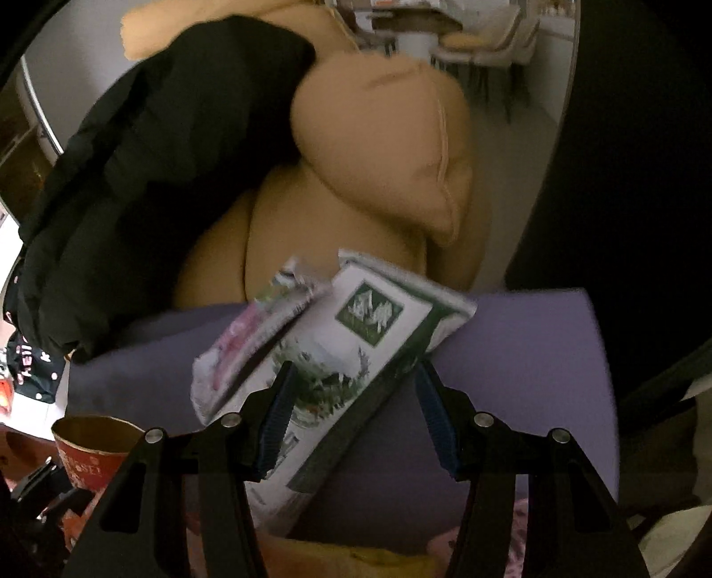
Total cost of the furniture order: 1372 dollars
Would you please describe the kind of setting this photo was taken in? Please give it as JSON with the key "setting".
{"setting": "indoors, in a furnished room"}
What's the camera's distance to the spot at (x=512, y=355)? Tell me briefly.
Depth: 13.9cm.
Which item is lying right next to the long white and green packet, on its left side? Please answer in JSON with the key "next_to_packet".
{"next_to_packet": "a smaller pink and white packet"}
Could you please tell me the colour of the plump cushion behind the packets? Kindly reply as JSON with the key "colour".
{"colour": "tan"}
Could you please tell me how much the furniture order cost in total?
1372 dollars
